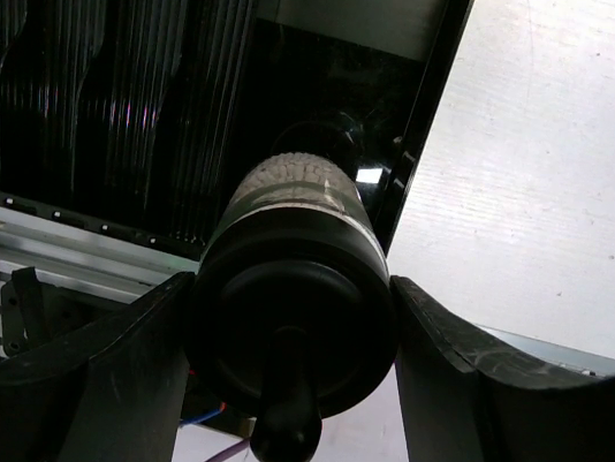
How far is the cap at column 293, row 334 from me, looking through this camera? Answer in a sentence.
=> The z-distance from the camera to the cap at column 293, row 334 is 4.6 in.
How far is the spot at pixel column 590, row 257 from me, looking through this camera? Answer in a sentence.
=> The z-distance from the camera to the spot at pixel column 590, row 257 is 10.9 in.
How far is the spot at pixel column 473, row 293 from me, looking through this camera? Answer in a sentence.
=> The z-distance from the camera to the spot at pixel column 473, row 293 is 11.6 in.
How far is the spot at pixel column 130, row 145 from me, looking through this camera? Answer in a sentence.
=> The z-distance from the camera to the spot at pixel column 130, row 145 is 10.1 in.
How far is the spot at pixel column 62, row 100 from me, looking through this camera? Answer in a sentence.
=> The z-distance from the camera to the spot at pixel column 62, row 100 is 9.8 in.
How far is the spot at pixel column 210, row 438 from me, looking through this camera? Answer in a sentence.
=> The z-distance from the camera to the spot at pixel column 210, row 438 is 14.4 in.
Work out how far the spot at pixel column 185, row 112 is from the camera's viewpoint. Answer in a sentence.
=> The spot at pixel column 185, row 112 sits 9.7 in from the camera.
